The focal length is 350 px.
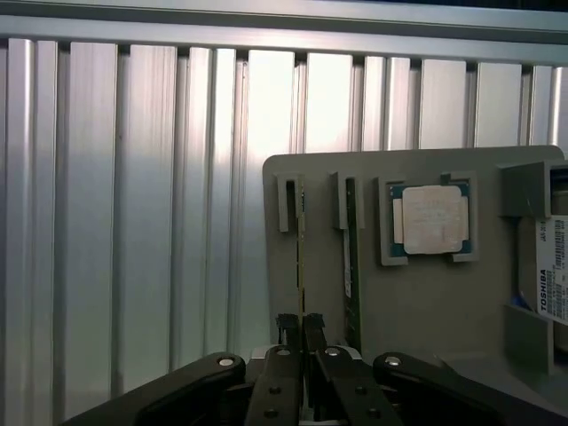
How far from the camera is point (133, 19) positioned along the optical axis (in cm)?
23.3

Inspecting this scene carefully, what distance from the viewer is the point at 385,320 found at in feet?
0.761

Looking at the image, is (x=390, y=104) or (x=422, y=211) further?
(x=390, y=104)

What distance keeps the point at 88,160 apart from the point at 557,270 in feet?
0.974

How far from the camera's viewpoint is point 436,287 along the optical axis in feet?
0.763

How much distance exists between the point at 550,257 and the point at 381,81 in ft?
0.495

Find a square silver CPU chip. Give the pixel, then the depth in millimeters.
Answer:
(432, 220), 218 millimeters

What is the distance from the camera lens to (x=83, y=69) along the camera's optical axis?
23.3 centimetres

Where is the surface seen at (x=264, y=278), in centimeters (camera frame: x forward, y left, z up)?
(23.7, 1.2, -4.1)

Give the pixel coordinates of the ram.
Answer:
(302, 248)

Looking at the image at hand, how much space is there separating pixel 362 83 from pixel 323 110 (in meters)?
0.034

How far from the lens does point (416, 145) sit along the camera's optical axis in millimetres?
241

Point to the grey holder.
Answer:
(418, 311)

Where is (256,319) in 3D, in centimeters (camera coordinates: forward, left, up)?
(23.8, 1.8, -7.0)

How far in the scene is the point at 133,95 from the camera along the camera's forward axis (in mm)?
236

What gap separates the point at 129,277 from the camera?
0.237 metres

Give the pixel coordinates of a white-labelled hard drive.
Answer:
(552,266)

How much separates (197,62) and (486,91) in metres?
0.201

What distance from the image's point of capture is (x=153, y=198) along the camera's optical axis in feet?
0.776
